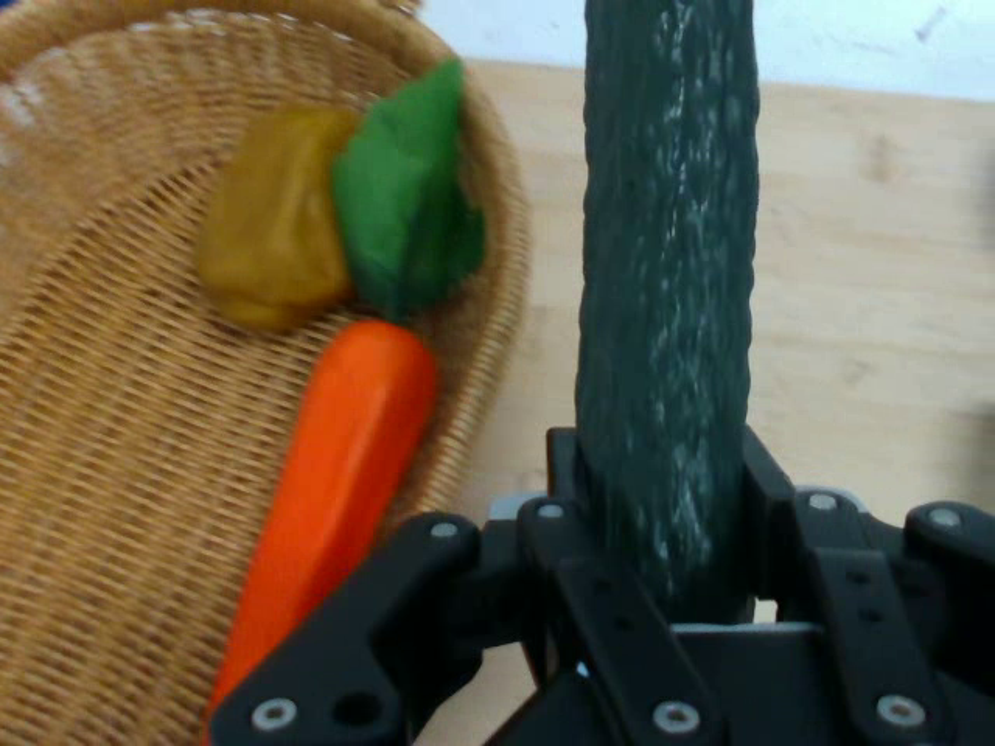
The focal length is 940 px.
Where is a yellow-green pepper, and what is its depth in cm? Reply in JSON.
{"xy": [277, 221], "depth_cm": 33.6}
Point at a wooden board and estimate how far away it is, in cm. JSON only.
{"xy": [871, 278], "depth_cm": 37.5}
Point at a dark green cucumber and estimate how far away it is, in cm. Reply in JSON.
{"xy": [670, 278], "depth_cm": 15.7}
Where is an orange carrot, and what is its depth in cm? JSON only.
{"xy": [336, 465], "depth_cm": 32.1}
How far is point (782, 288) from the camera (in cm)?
37.7
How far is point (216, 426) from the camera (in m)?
0.370
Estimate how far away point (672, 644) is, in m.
0.105
